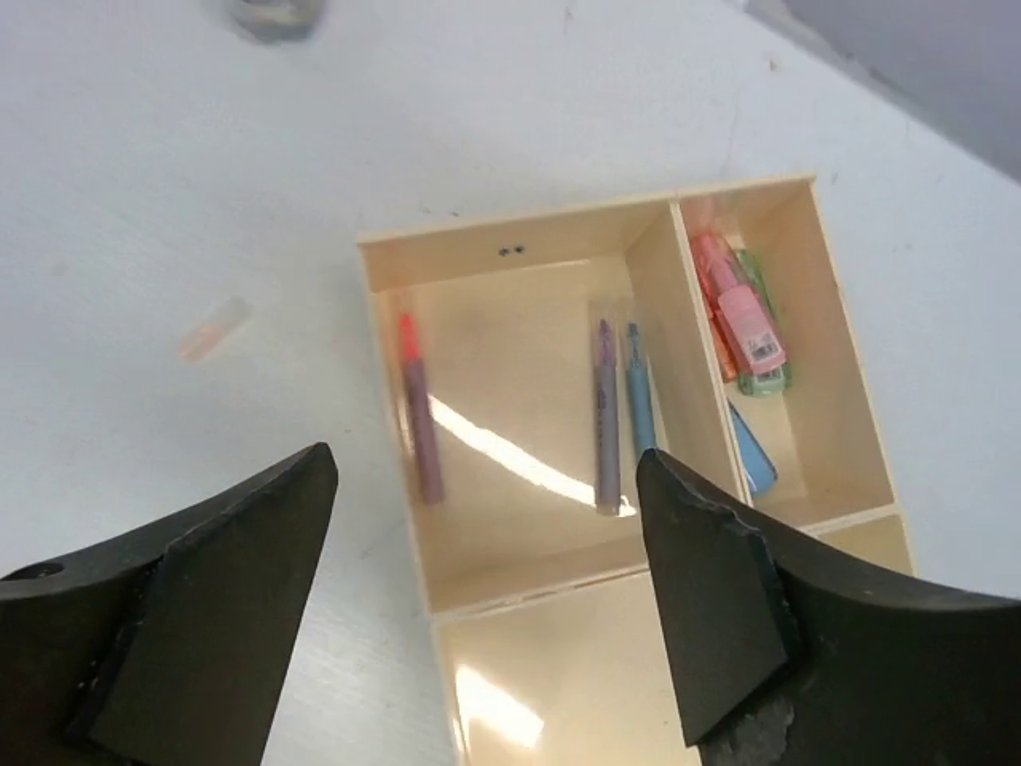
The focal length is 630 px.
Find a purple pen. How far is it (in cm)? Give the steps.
Pixel: (608, 430)
Edge pixels: (606, 318), (608, 511)
Apparent size = √((608 - 606)² + (511 - 318)²) = 193 px
True size ≈ 10.6 cm
Distance from the camera = focal length · true size / apparent size = 630 · 10.6 / 193 = 34.6 cm
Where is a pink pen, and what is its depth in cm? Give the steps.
Pixel: (745, 323)
Edge pixels: (710, 234), (767, 371)
Apparent size = √((767 - 710)² + (371 - 234)²) = 148 px
True size ≈ 8.2 cm
Distance from the camera = focal length · true size / apparent size = 630 · 8.2 / 148 = 34.9 cm
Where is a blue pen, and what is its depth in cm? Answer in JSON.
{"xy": [640, 391], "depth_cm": 34.2}
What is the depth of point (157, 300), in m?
0.33
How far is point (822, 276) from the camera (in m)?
0.31
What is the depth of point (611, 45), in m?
0.38
